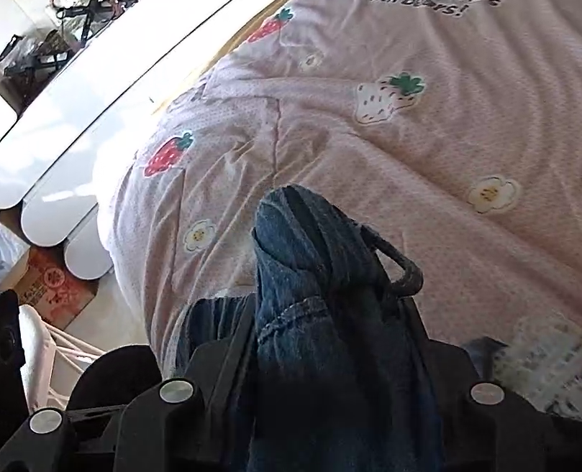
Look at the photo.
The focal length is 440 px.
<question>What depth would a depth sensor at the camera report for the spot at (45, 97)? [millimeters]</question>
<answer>Around 1138 mm.</answer>
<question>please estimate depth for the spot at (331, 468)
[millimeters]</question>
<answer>Around 83 mm.</answer>
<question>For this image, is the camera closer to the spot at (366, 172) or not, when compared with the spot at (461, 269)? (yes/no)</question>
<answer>No.</answer>
